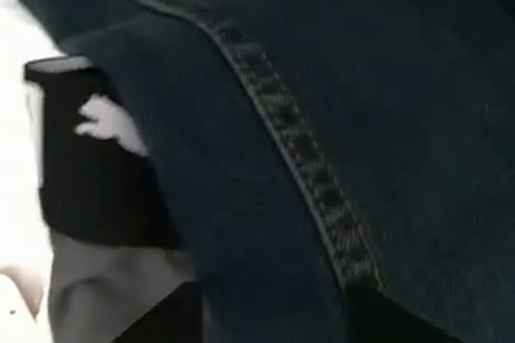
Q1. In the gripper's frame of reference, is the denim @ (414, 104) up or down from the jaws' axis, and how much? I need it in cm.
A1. 3.9 cm up

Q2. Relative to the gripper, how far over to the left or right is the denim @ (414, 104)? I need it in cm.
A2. 3.8 cm to the right

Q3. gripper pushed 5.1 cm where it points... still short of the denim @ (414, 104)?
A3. No

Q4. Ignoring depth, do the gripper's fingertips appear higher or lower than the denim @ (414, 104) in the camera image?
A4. Lower

